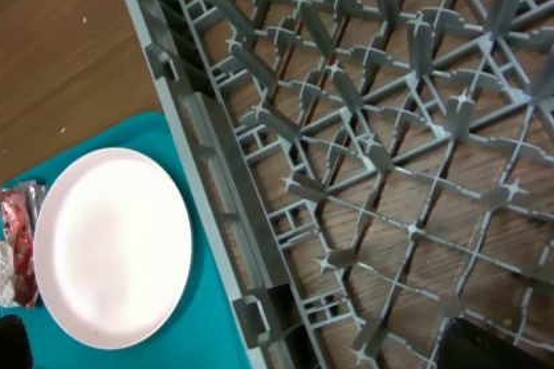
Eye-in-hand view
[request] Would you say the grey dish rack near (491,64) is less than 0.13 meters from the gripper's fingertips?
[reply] no
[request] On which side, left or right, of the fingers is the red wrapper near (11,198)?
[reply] left
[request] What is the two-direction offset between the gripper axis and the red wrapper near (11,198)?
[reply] It's 0.237 meters to the left and 0.133 meters down.
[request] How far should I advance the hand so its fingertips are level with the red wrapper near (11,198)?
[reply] Something like 0.334 meters.
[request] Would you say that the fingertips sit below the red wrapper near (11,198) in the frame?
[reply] Yes.
